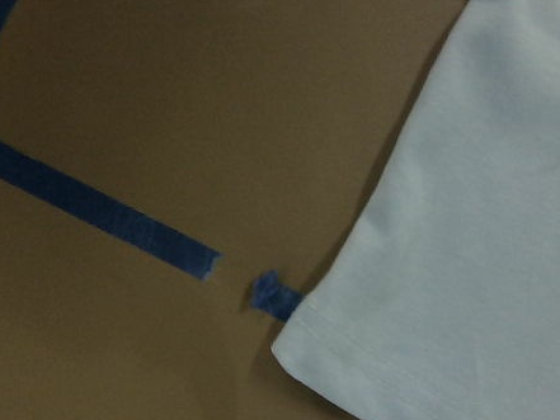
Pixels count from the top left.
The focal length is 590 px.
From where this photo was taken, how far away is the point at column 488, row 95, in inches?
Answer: 7.4 in
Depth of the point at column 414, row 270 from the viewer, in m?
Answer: 0.186 m
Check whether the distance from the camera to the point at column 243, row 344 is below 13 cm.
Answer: nope
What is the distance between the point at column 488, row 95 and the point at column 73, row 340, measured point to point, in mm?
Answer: 150 mm
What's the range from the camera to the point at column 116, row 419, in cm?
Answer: 18.0 cm
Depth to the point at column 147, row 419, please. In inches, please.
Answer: 7.1 in
